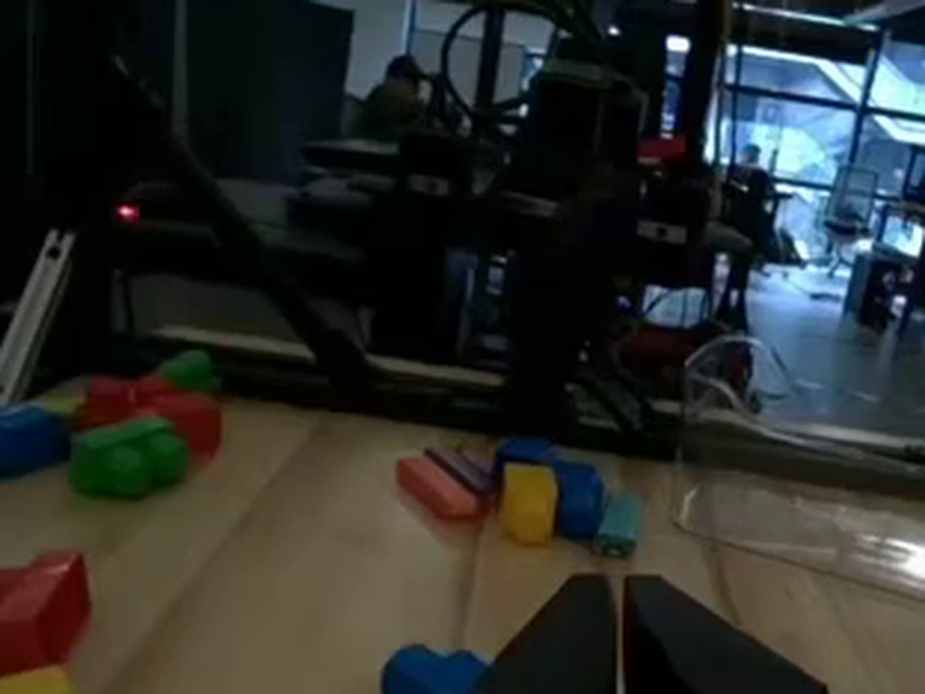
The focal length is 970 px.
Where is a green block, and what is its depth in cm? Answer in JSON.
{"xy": [126, 458], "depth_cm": 55.0}
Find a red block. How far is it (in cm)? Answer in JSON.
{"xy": [16, 636], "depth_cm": 36.8}
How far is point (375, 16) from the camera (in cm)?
509.0
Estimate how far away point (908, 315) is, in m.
4.840
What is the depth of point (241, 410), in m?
0.728
